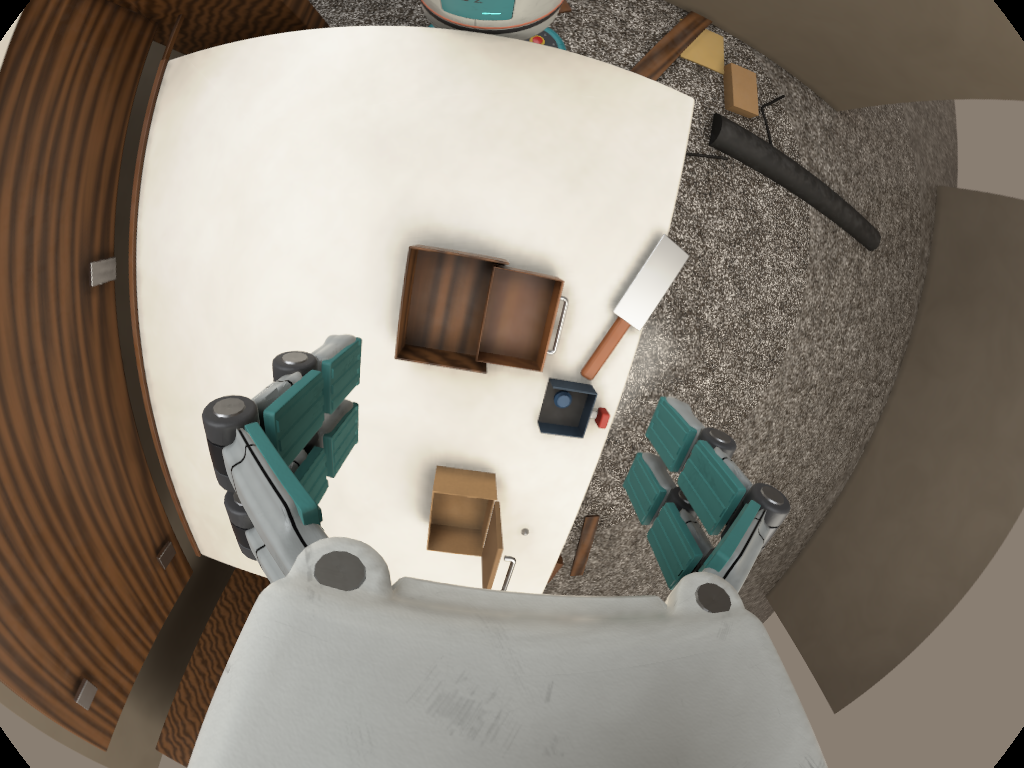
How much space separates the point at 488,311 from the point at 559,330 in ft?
0.428

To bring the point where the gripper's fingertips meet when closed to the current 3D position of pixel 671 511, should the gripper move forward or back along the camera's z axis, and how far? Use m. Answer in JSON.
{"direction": "back", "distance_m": 0.027}

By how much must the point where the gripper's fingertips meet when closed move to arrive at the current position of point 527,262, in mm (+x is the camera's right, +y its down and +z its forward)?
(30, -228, 480)

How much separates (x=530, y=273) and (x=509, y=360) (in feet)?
0.539

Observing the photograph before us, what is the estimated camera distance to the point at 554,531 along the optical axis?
2.905 feet

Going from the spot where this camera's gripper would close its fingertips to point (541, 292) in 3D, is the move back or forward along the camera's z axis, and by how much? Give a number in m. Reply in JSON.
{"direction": "forward", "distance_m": 0.499}

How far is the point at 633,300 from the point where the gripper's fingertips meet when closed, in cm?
57.5

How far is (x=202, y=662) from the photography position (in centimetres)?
84.0

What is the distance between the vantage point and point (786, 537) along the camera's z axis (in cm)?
219.1

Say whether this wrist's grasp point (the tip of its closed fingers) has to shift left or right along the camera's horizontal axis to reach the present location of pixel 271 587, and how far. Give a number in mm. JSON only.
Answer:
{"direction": "left", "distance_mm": 30}

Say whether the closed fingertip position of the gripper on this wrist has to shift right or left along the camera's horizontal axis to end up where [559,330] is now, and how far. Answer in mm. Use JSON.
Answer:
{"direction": "right", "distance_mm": 86}

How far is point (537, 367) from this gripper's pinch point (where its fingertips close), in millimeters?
519

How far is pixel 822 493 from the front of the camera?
2.050m

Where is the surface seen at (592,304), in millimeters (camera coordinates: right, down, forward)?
(149, -147, 667)

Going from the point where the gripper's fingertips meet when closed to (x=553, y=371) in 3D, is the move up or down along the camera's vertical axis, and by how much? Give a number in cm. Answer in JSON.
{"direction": "up", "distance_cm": 3.9}

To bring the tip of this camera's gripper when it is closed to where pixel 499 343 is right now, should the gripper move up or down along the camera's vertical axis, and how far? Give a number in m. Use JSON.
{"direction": "up", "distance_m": 0.089}

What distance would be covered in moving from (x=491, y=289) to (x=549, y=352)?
0.497 ft

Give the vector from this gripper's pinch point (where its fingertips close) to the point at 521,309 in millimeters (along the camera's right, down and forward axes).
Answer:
(20, -148, 508)

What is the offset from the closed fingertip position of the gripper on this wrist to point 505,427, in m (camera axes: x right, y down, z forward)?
(-0.011, 0.074, 0.606)

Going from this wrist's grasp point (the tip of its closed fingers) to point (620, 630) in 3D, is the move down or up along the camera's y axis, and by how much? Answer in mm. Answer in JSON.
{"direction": "down", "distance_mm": 21}
